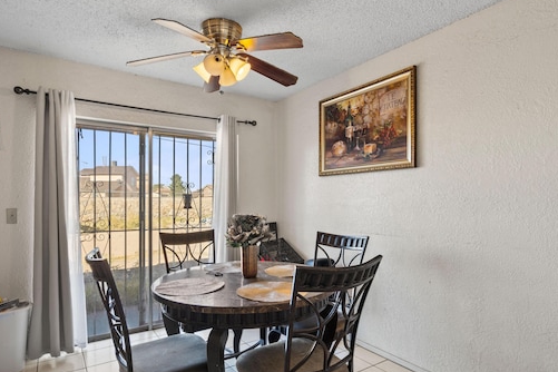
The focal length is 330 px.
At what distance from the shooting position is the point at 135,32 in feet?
8.00

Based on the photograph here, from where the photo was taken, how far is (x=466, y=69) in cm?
226

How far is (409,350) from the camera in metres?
2.49

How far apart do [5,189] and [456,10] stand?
11.8 ft

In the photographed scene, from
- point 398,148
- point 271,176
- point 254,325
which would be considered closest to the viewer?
point 254,325

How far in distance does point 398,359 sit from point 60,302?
2.80 m

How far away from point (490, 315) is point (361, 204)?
128 centimetres

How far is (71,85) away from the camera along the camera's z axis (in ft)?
9.60

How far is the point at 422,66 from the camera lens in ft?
8.29

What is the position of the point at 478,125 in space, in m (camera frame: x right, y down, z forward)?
(1.30, -0.39, 2.18)

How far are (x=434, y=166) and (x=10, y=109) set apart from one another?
337 cm

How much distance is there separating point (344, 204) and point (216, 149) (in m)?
1.54

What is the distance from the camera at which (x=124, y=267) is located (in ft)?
10.5

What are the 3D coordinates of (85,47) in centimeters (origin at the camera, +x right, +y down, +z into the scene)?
(-154, -110, 267)

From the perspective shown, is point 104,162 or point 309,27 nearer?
point 309,27

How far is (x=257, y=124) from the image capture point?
13.2 ft

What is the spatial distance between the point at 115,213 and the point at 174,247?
679 millimetres

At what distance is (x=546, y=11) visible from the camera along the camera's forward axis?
74.7 inches

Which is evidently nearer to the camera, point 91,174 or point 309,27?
point 309,27

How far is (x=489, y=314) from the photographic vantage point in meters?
2.05

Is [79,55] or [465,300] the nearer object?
[465,300]

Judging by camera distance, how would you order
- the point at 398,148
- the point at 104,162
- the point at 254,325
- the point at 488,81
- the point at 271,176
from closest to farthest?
the point at 254,325 < the point at 488,81 < the point at 398,148 < the point at 104,162 < the point at 271,176

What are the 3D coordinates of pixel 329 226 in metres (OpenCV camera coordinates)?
(0.51, 0.42, 3.32)
